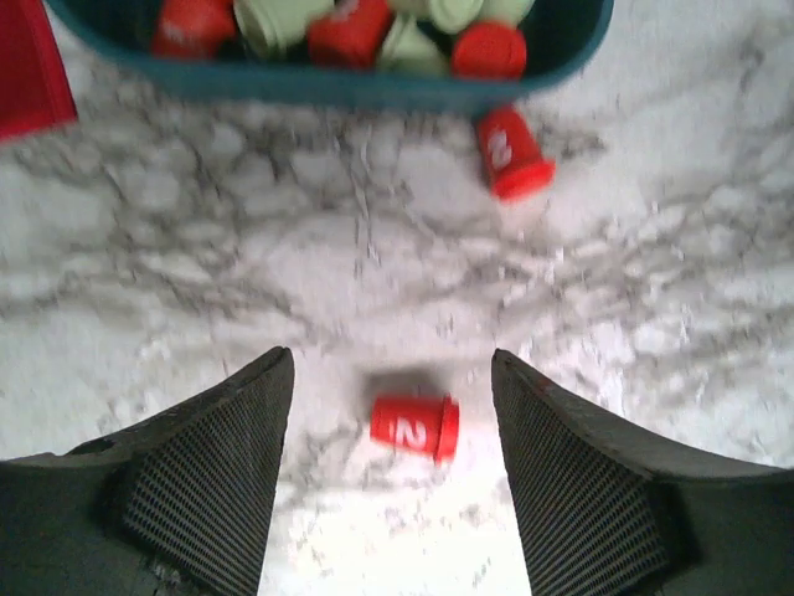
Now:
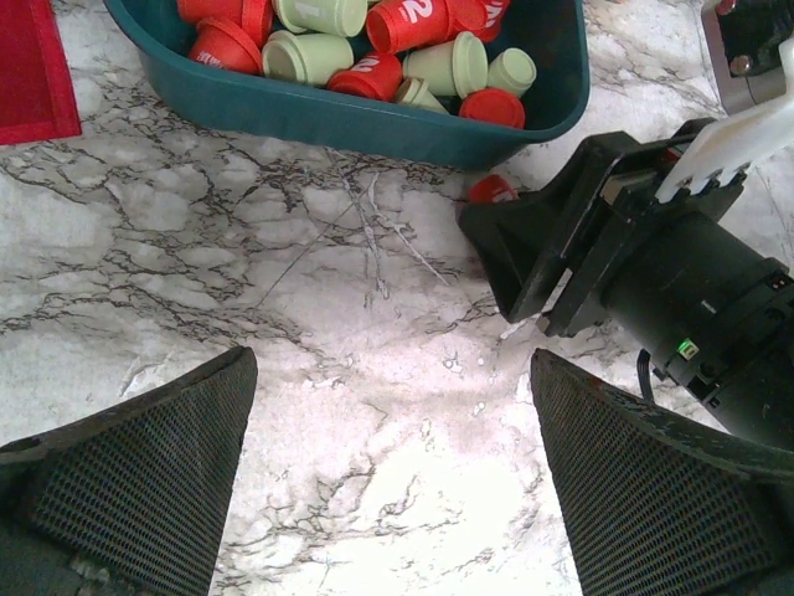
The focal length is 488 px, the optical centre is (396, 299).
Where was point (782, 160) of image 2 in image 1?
out of view
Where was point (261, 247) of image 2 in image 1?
[250, 219]
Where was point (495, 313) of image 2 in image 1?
[499, 277]
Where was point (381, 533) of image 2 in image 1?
[368, 486]
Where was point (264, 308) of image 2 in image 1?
[255, 278]
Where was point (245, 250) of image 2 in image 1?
[234, 222]
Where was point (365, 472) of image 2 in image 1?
[353, 431]
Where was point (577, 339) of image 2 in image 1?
[598, 301]
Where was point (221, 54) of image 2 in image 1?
[185, 24]
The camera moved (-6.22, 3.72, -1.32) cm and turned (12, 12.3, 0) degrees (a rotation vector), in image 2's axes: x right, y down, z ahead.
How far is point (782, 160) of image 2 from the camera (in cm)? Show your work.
Match in image 1: out of view, so can't triangulate
Depth by eye ≈ 42.6 cm
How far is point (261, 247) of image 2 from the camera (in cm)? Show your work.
Match in image 1: (250, 219)
Lens distortion: small
With the camera's turn undone = (250, 219) rotated by (-12, -12.3, 0) degrees = (129, 320)
Parallax in x = 129 - 261 = -132 px
Pixels from centre = 129 - 396 = -267 px
Depth = (focal length · move right - pixels from centre · move ahead) / parallax = (488 · (-6.22) - (-267) · (-1.32)) / (-132) = (-3035.36 - 352.44) / (-132) = -3387.8 / (-132) = 25.7 cm
